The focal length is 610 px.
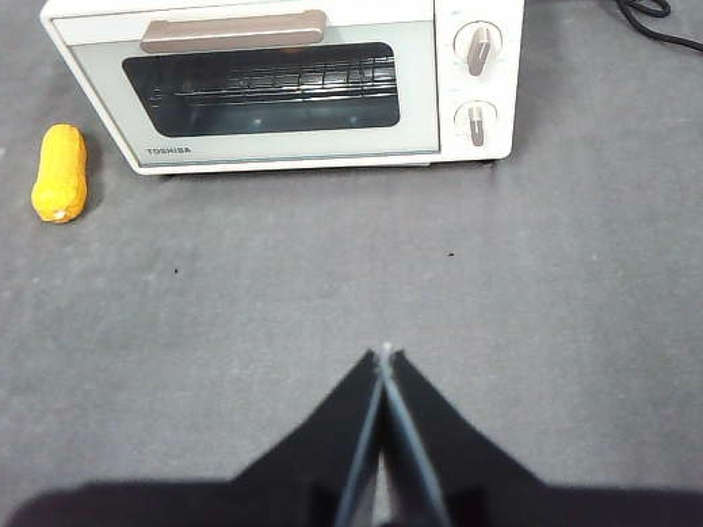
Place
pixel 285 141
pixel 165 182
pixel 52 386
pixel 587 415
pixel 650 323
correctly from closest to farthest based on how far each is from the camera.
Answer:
pixel 587 415 < pixel 650 323 < pixel 52 386 < pixel 285 141 < pixel 165 182

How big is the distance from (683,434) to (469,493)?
42.8 centimetres

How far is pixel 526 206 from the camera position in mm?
551

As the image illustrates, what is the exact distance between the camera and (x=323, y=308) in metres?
0.517

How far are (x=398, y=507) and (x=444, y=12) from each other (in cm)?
39.7

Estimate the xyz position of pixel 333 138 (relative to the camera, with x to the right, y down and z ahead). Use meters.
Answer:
(-0.016, -0.113, 0.551)

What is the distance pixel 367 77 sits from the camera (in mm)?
493

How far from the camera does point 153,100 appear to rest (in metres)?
0.531

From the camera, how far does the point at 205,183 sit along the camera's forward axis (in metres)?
0.617

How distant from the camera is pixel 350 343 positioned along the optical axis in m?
0.496

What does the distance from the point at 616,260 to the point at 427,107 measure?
8.14 inches

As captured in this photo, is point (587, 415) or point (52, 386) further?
point (52, 386)

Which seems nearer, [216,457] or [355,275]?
[216,457]

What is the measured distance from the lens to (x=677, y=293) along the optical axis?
18.99 inches

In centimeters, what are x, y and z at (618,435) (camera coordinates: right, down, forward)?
(18.8, 12.2, 42.7)

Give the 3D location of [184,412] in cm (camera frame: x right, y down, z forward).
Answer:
(-12.7, 11.4, 48.1)

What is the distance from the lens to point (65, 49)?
19.28 inches

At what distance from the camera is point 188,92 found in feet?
1.710

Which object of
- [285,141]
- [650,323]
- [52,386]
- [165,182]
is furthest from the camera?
[165,182]

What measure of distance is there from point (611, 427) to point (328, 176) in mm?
338

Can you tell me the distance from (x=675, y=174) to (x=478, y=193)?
0.597 ft

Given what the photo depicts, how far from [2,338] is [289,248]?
251mm

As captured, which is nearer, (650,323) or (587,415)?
(587,415)
